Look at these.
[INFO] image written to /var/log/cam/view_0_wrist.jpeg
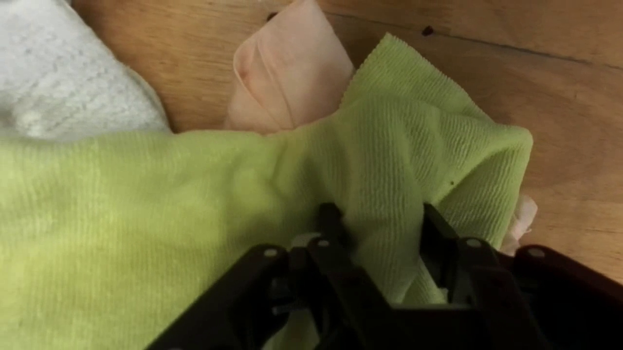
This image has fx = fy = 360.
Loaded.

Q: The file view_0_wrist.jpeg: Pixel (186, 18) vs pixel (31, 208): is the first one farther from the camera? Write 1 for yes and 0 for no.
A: 1
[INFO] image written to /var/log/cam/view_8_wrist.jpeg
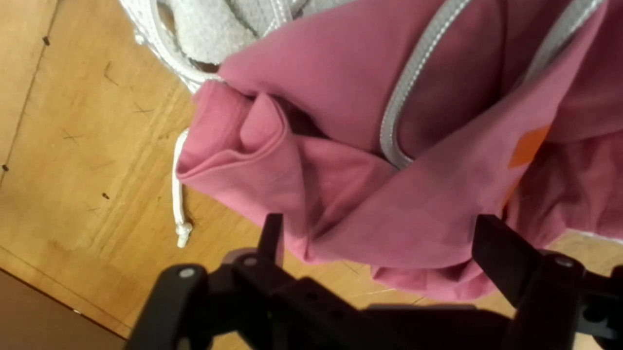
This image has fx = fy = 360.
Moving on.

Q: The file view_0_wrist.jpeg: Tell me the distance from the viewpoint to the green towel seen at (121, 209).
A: ~6.0 inches.
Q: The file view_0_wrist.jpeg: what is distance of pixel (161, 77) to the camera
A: ~6.8 inches.
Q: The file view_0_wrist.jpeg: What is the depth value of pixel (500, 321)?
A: ~3.2 inches.
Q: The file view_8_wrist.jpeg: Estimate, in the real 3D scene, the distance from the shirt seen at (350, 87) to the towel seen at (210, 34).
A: ~2.6 inches.
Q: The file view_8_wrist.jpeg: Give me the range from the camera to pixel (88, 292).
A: ~13.8 inches.
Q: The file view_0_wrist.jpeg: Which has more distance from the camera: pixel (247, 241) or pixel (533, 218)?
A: Pixel (533, 218).
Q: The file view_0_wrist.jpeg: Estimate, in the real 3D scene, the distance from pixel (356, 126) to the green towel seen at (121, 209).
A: ~4.1 inches.
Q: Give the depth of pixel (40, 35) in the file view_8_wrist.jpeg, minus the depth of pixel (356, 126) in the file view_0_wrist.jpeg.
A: 3.0 inches.
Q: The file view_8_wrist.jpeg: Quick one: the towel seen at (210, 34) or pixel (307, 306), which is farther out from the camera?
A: The towel seen at (210, 34).
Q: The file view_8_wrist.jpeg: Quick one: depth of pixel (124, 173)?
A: ~10.4 inches.
